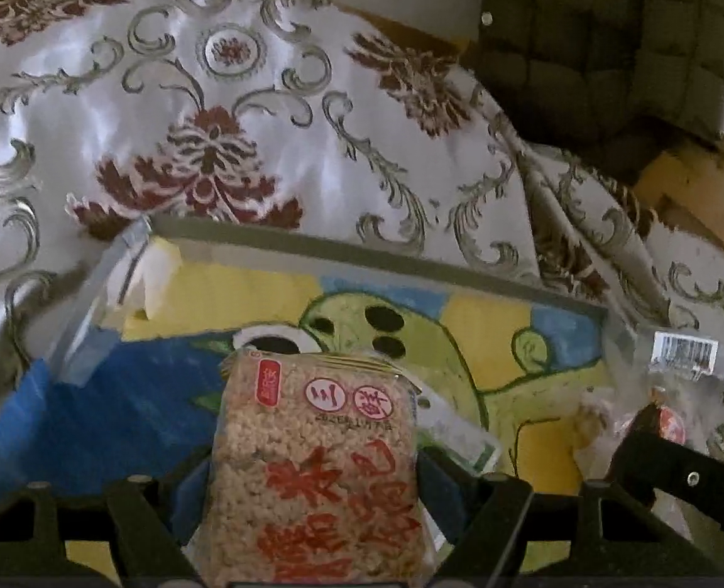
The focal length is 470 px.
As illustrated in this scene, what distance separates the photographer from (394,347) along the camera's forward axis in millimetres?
276

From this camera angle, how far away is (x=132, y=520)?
0.07 m

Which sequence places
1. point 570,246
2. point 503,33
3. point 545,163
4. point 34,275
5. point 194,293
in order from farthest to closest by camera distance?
point 503,33
point 545,163
point 570,246
point 194,293
point 34,275

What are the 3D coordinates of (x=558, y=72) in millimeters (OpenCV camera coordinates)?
(282, -318, 567)

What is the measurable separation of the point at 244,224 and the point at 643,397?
29.8cm

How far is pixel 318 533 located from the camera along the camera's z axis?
11.1 centimetres

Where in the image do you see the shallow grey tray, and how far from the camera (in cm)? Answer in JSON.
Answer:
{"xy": [374, 257], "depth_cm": 30.5}

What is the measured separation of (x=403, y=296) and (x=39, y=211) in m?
0.24

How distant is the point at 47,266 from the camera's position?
226 mm

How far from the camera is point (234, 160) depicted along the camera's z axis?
1.082ft

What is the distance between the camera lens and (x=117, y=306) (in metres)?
0.22

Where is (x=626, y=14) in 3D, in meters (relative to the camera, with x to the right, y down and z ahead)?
(0.364, -0.387, 0.472)

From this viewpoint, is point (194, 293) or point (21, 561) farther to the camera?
point (194, 293)

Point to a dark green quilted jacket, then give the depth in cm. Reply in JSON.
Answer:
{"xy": [626, 34], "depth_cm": 48.5}

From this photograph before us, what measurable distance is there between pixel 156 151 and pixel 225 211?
2.74 inches

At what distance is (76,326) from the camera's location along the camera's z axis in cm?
19.1

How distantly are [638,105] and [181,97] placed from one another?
51.5 centimetres

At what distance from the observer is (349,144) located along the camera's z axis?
1.283ft

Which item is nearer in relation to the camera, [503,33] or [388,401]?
[388,401]
